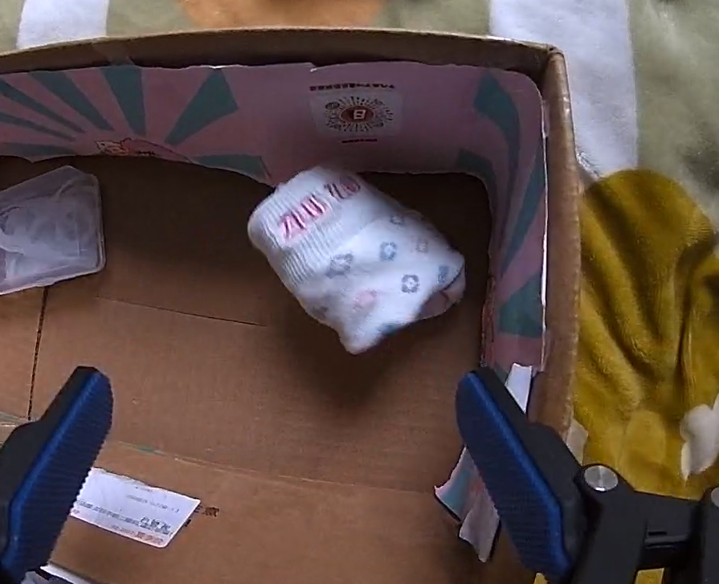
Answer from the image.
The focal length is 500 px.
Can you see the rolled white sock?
Yes.
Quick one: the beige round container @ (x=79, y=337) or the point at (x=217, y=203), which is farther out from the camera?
No beige round container visible.
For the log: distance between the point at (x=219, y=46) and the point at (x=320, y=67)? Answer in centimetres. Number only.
3.1
